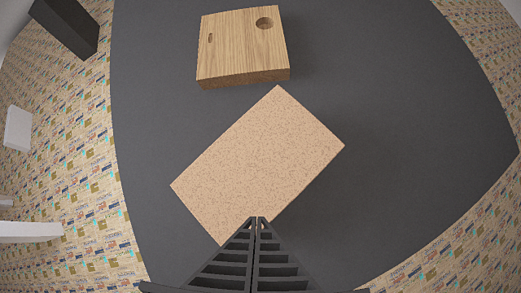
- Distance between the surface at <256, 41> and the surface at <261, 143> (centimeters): 18.2
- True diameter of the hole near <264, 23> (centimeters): 3.0
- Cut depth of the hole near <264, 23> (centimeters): 1.6
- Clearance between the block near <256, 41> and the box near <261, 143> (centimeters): 5.9
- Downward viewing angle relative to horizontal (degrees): 75
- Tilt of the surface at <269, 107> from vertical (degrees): 90
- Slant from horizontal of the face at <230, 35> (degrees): 0
